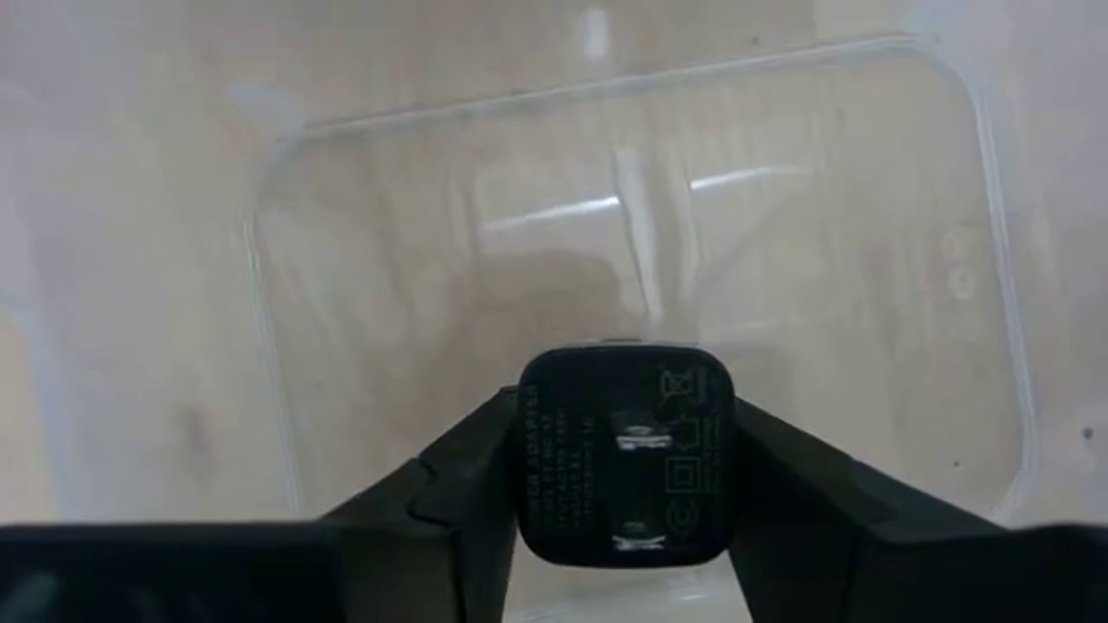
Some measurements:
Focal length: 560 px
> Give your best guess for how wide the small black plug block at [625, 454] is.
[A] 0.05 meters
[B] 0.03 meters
[B]
